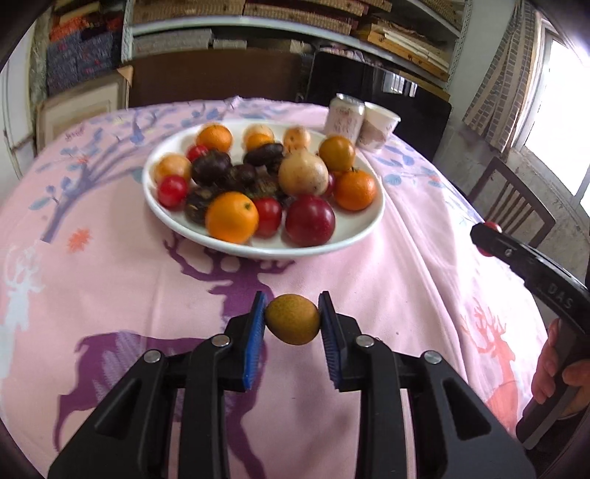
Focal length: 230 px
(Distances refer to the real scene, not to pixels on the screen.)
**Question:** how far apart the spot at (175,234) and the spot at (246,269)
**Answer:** ~0.073 m

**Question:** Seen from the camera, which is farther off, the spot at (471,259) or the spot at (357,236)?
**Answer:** the spot at (471,259)

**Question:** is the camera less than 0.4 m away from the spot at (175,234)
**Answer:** yes

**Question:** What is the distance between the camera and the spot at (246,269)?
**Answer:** ~0.170 m

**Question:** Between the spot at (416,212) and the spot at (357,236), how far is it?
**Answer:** ~0.167 m

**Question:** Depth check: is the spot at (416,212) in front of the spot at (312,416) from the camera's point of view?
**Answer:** no

